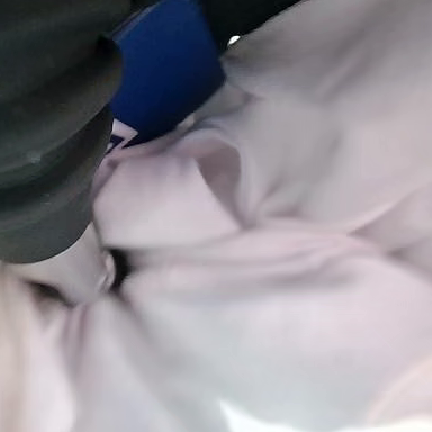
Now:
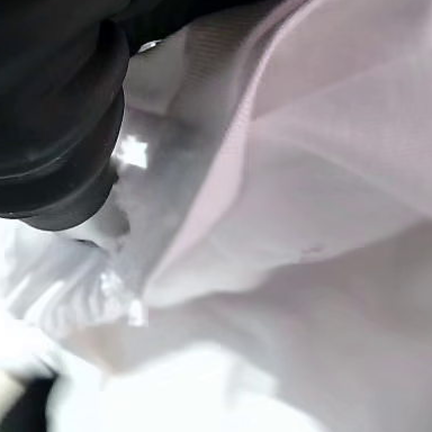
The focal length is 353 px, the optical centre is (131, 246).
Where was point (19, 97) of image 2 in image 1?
on the gripper
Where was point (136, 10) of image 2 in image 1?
on the gripper
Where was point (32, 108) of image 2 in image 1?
on the gripper
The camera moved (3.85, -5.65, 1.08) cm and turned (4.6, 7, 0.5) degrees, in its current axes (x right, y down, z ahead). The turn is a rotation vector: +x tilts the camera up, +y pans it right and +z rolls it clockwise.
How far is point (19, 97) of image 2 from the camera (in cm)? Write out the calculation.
Same point in image 1: it moves with the camera, so can't triangulate
Estimated depth ~ 5.6 cm
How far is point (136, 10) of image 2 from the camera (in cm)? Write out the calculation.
Same point in image 1: it moves with the camera, so can't triangulate
Estimated depth ~ 6.2 cm
